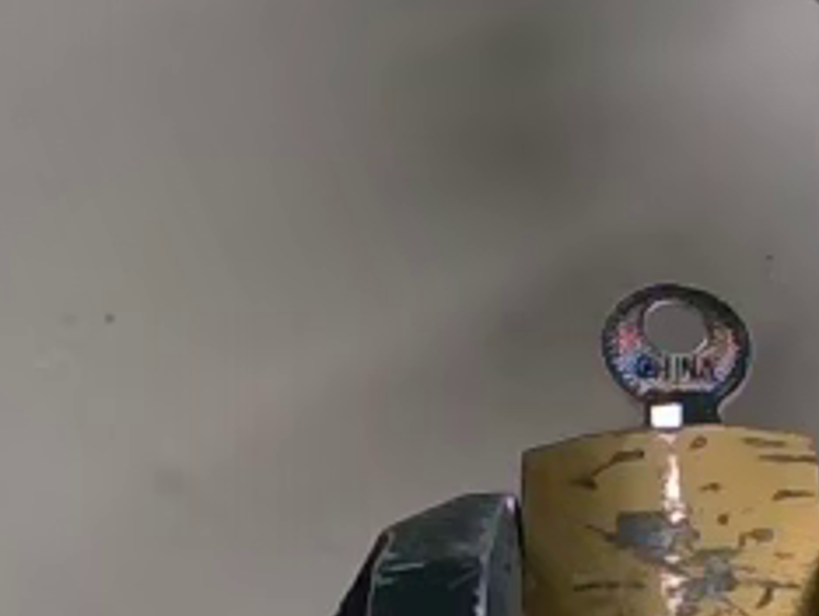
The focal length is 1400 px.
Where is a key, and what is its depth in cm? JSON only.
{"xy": [670, 348], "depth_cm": 12.3}
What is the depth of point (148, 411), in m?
0.162
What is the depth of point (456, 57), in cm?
21.7
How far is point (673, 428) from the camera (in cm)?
10.9
